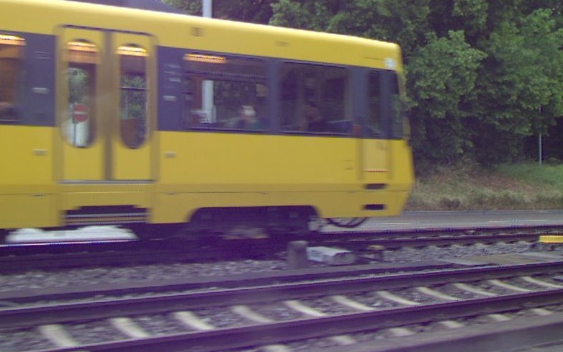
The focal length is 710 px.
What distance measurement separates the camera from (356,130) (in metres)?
12.3

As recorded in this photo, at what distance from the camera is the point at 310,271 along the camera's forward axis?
31.3 ft

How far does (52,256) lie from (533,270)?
6641 millimetres

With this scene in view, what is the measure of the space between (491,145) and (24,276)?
27.3m

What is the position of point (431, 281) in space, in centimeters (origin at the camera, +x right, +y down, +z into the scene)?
(182, 125, 900)

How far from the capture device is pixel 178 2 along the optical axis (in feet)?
35.1

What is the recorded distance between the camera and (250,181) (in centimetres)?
1099

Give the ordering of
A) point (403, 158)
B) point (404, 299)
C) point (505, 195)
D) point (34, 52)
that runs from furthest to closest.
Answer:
1. point (505, 195)
2. point (403, 158)
3. point (34, 52)
4. point (404, 299)

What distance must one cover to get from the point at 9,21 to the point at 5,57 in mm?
2536

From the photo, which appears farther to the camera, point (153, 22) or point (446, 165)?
point (446, 165)

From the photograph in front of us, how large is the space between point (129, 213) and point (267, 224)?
97.5 inches

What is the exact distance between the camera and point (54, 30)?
30.0ft

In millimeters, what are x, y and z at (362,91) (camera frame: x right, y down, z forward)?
(1423, -1472, 12984)

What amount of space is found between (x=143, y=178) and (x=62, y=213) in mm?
1252

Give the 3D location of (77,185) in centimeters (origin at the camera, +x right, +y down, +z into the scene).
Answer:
(-277, 12, 936)

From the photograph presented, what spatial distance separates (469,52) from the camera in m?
27.9

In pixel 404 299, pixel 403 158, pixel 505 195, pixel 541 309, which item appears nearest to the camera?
pixel 541 309

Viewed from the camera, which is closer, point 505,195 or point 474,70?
point 505,195

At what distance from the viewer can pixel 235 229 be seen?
1128cm

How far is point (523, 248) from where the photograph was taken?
12.3 metres

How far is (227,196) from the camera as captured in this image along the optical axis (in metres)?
10.8

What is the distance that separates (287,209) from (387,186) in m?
2.01
